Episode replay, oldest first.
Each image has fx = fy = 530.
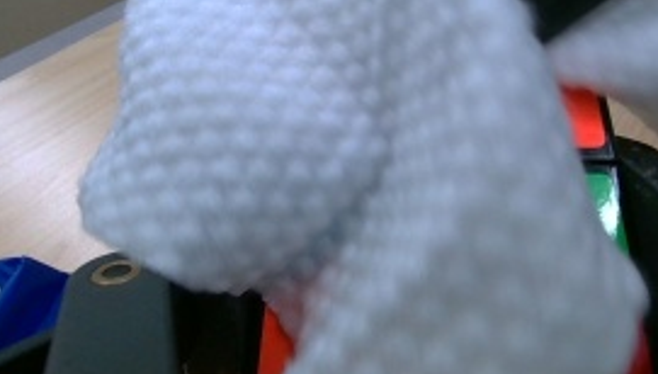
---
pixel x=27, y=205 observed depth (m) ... 0.309
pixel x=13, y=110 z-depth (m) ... 0.410
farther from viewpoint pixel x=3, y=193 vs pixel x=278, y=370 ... pixel x=3, y=193
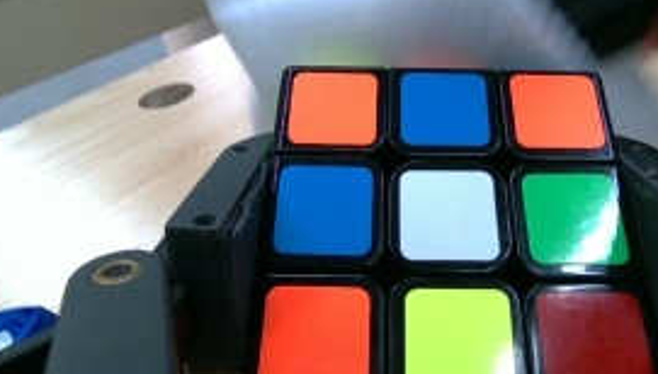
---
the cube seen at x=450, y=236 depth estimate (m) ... 0.082
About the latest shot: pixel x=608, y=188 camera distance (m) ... 0.082
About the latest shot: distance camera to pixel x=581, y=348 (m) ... 0.072
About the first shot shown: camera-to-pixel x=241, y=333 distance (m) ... 0.092
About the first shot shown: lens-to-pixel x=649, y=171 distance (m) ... 0.093
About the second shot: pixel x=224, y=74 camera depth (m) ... 0.503
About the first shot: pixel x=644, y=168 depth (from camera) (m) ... 0.094
